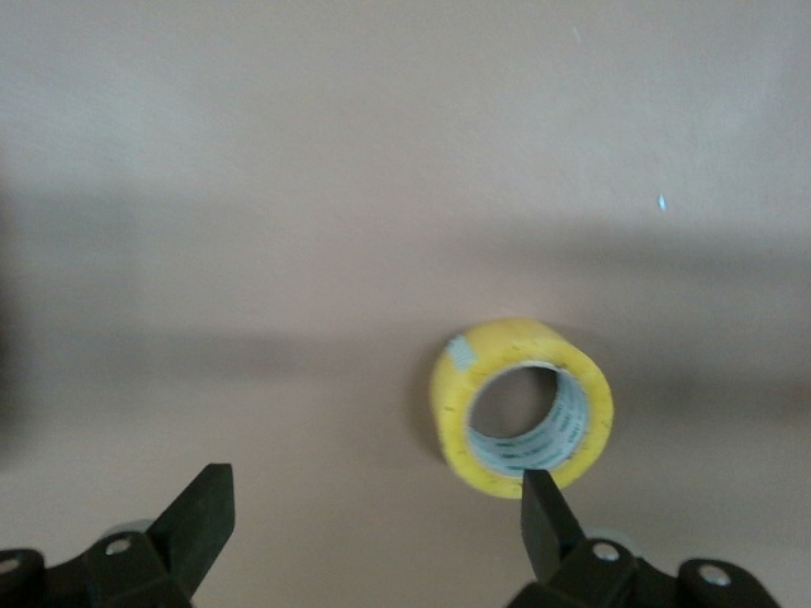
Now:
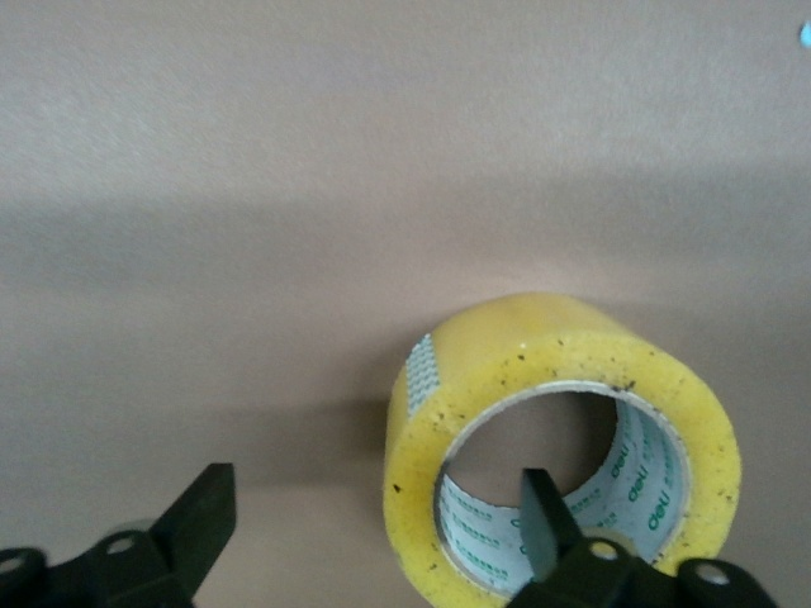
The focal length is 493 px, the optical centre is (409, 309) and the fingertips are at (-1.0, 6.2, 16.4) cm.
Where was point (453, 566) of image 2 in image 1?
[473, 450]
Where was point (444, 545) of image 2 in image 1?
[470, 438]
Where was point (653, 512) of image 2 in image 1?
[571, 434]
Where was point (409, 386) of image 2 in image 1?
[452, 360]
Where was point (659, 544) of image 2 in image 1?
[573, 448]
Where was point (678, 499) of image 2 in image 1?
[583, 426]
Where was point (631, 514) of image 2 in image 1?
[561, 437]
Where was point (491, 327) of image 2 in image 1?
[498, 333]
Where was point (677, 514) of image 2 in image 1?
[582, 433]
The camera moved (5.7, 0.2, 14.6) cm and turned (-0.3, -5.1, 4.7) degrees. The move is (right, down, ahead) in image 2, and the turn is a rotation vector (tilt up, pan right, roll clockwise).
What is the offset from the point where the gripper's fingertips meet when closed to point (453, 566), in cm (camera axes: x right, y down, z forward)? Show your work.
Same point in image 1: (473, 450)
Lens distortion: small
Without the rotation = (473, 450) rotated by (0.3, 5.1, -4.7) degrees = (530, 442)
Disparity in y = 442 - 566 = -124 px
Pixels from centre = 442 - 309 = 133 px
Depth = (focal length × move down - pixels from centre × move ahead) / disparity = (493 × 0.2 - 133 × 14.6) / (-124) = (98.6 - 1941.8) / (-124) = -1843.2 / (-124) = 14.9 cm
Right of the camera = (x - centre x) × depth / focal length = (453 - 409) × 14.9 / 493 = 1.3 cm
Down from the camera = (y - centre y) × depth / focal length = (566 - 309) × 14.9 / 493 = 7.8 cm
Offset = (right, down, depth) - fingertips = (1.3, 7.8, 14.9) - (-1.0, 6.2, 16.4) = (2.3, 1.6, -1.5) cm
Would the fingertips close on that exact spot? maybe
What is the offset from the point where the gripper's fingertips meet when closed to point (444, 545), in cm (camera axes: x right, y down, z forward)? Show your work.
Same point in image 1: (470, 438)
Lens distortion: small
Without the rotation = (470, 438) rotated by (0.3, 5.1, -4.7) degrees = (526, 430)
Disparity in y = 430 - 545 = -115 px
Pixels from centre = 430 - 309 = 121 px
Depth = (focal length × move down - pixels from centre × move ahead) / disparity = (493 × 0.2 - 121 × 14.6) / (-115) = (98.6 - 1766.6) / (-115) = -1668 / (-115) = 14.5 cm
Right of the camera = (x - centre x) × depth / focal length = (444 - 409) × 14.5 / 493 = 1.0 cm
Down from the camera = (y - centre y) × depth / focal length = (545 - 309) × 14.5 / 493 = 6.9 cm
Offset = (right, down, depth) - fingertips = (1.0, 6.9, 14.5) - (-1.0, 6.2, 16.4) = (2.0, 0.7, -1.9) cm
Would the fingertips close on that exact spot? maybe
